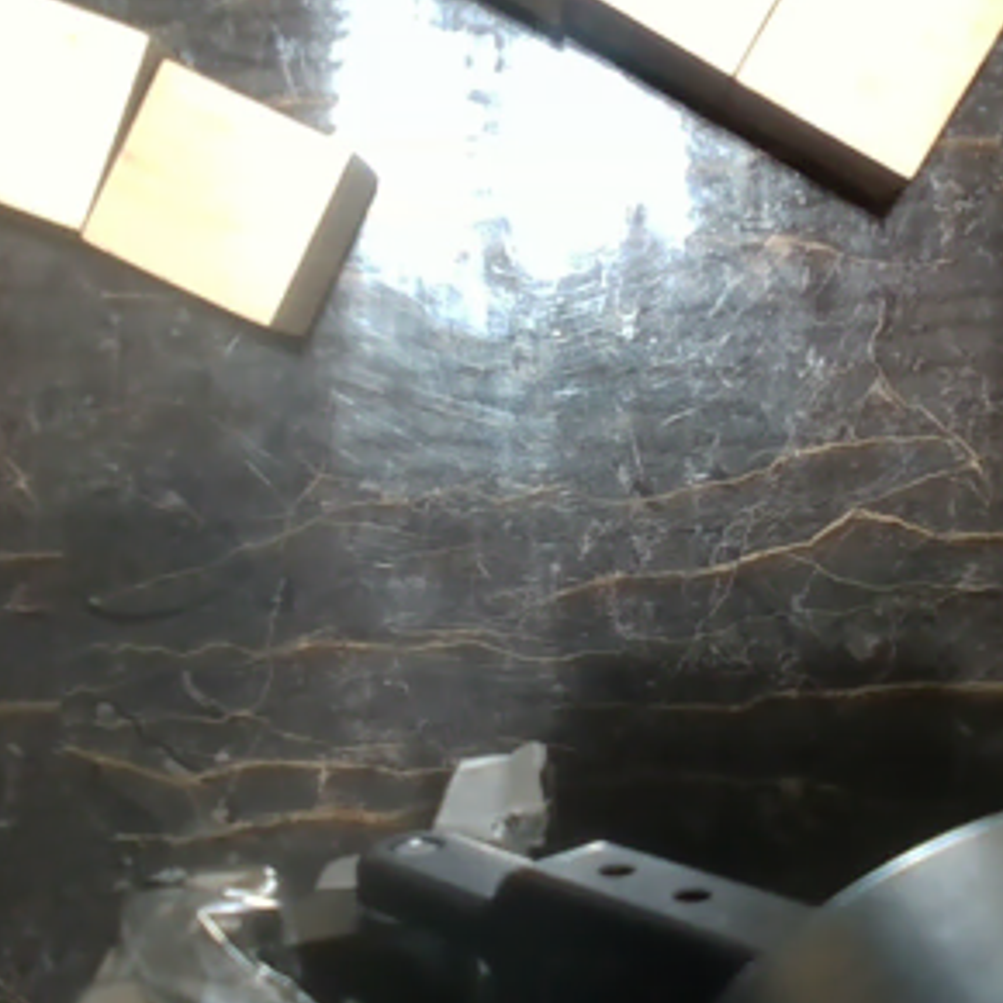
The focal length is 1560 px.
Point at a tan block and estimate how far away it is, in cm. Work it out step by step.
Position in the image: (236, 198)
Endpoints: (121, 148), (345, 256)
Apparent size = sqrt((345 - 121)^2 + (256 - 148)^2) = 249 px
Physical size ≈ 6.3 cm
Depth = focal length * physical size / apparent size = 1560 * 6.3 / 249 = 39.5 cm
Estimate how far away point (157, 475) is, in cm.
42.7
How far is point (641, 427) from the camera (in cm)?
42.5
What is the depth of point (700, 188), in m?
0.42
